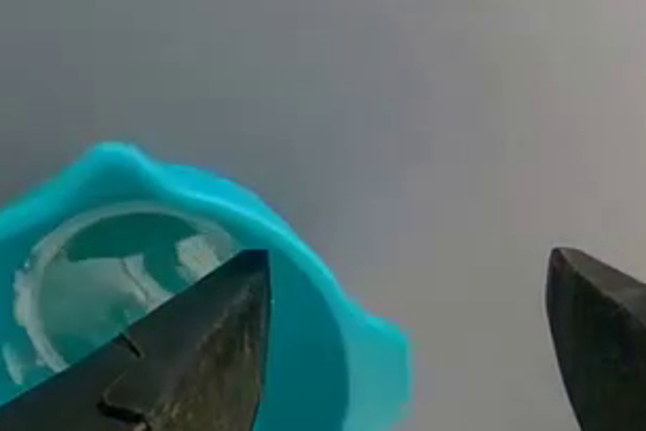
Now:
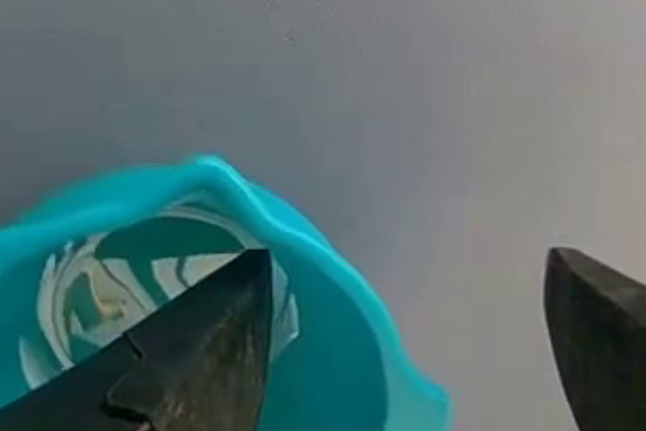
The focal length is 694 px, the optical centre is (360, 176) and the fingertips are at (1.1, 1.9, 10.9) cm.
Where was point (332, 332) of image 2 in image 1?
[289, 304]
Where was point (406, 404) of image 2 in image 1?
[366, 353]
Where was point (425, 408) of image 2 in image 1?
[385, 352]
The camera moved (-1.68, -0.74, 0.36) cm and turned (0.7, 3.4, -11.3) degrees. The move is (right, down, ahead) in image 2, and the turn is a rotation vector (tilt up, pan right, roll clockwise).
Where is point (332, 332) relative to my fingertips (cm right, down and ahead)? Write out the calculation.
Same point in image 1: (289, 304)
Lens distortion: small
Corrected for the turn = (289, 304) rotated by (-0.7, -3.4, 11.3) degrees = (222, 293)
Shift in x = 222 - 332 = -110 px
Pixels from centre = 222 - 360 = -138 px
Depth = (focal length * move right - pixels from centre * move ahead) / shift = (694 * (-1.68) - (-138) * 0.36) / (-110) = (-1165.92 - (-49.68)) / (-110) = -1116.24 / (-110) = 10.1 cm
Right of the camera = (x - centre x) * depth / focal length = (332 - 360) * 10.1 / 694 = -0.4 cm
Down from the camera = (y - centre y) * depth / focal length = (332 - 176) * 10.1 / 694 = 2.3 cm
From the fingertips = (right, down, depth) - fingertips = (-0.4, 2.3, 10.1) - (1.1, 1.9, 10.9) = (-1.5, 0.4, -0.8) cm
Between the fingers? yes
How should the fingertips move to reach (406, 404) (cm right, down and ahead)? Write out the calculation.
Same point in image 1: (366, 353)
Lens distortion: small
Corrected for the turn = (366, 353) rotated by (-0.7, -3.4, 11.3) degrees = (289, 356)
Shift in x = 289 - 406 = -117 px
Pixels from centre = 289 - 360 = -71 px
Depth = (focal length * move right - pixels from centre * move ahead) / shift = (694 * (-1.68) - (-71) * 0.36) / (-117) = (-1165.92 - (-25.56)) / (-117) = -1140.36 / (-117) = 9.7 cm
Right of the camera = (x - centre x) * depth / focal length = (406 - 360) * 9.7 / 694 = 0.6 cm
Down from the camera = (y - centre y) * depth / focal length = (404 - 176) * 9.7 / 694 = 3.2 cm
From the fingertips = (right, down, depth) - fingertips = (0.6, 3.2, 9.7) - (1.1, 1.9, 10.9) = (-0.5, 1.3, -1.2) cm
Between the fingers? yes
